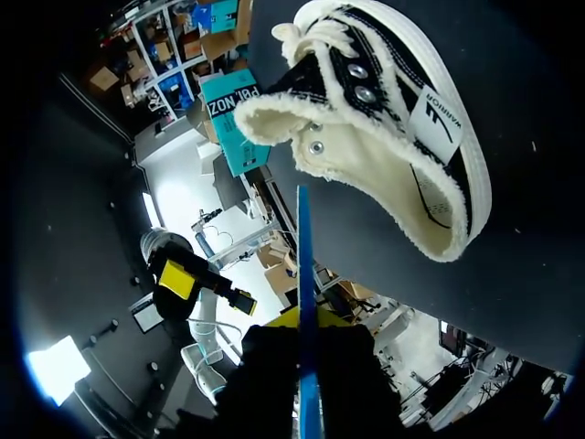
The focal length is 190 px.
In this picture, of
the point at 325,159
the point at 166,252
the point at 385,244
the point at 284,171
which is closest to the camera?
the point at 325,159

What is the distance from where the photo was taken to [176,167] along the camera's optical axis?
3015mm

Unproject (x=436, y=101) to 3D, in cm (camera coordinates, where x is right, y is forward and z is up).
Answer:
(7.2, 6.7, 7.2)

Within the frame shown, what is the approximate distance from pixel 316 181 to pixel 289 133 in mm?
272

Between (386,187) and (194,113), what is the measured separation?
2.869m

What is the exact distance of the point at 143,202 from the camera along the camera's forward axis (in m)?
2.757

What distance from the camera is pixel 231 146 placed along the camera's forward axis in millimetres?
426

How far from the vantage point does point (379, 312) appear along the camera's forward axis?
174.0cm

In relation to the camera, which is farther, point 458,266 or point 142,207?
point 142,207

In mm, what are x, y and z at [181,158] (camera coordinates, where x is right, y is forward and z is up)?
(-2451, 3014, 1480)

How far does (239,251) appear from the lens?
183.7 cm

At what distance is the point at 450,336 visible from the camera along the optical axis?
26.61 inches

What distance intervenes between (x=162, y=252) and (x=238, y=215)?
3.265 metres

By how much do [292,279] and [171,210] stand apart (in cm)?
290.0

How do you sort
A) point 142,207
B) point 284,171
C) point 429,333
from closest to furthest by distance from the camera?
point 284,171 < point 429,333 < point 142,207

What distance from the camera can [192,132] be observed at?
2.989 metres

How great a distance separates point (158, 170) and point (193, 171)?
2.795ft

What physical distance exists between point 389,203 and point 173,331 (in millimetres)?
3850

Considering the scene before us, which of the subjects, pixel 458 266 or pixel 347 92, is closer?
pixel 347 92

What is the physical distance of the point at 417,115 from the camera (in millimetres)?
72

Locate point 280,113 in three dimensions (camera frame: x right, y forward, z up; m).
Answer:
(-0.016, 0.105, 0.077)

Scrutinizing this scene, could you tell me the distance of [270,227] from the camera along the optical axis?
1468 mm

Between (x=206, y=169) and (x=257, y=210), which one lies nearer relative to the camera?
(x=257, y=210)
